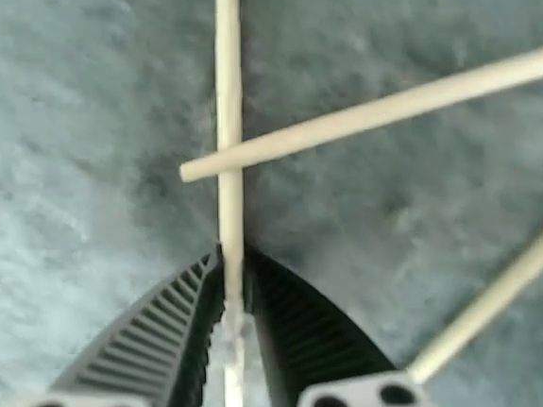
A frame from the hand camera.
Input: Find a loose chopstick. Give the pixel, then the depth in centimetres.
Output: column 229, row 117, 10.2 cm
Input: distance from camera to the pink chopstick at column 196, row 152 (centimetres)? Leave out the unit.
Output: no pink chopstick visible
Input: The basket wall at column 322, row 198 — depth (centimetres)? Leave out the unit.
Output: basket wall not visible
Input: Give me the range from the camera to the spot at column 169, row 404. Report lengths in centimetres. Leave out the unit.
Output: 7.6
